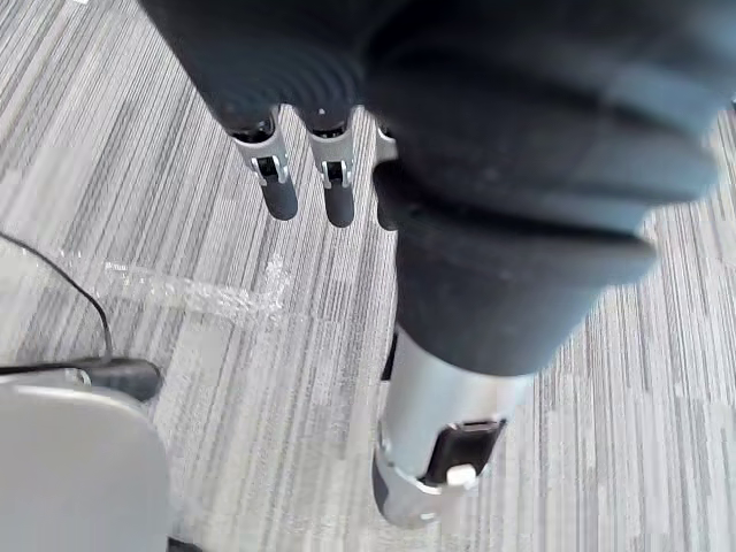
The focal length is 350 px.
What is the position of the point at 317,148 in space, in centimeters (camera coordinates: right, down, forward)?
(-2.5, -5.6, 14.2)

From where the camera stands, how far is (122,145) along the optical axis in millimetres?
551

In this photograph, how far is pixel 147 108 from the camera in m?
0.581

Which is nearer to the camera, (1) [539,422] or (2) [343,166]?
(2) [343,166]

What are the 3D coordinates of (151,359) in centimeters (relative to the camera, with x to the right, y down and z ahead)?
(-32.2, 10.4, 49.5)

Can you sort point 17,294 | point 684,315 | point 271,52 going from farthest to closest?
point 684,315 > point 17,294 > point 271,52

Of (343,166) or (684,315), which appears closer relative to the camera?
(343,166)

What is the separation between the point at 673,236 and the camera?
3.440ft

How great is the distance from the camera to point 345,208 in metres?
0.217

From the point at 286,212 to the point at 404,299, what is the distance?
0.170m

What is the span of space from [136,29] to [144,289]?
474 mm

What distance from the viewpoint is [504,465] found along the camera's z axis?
0.664 m

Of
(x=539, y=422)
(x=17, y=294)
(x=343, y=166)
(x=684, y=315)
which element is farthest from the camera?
(x=684, y=315)

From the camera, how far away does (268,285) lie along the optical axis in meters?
0.577

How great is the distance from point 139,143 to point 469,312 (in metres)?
0.685

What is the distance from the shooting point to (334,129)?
0.419ft

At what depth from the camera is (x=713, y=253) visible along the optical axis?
3.755 ft

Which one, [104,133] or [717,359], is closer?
[104,133]

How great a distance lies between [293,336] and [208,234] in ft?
0.702

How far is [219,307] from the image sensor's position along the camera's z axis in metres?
0.542

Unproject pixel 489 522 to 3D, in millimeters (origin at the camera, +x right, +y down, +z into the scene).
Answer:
(198, 423, 625)

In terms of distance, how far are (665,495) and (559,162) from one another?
3.755 ft

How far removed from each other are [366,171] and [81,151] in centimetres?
46.1
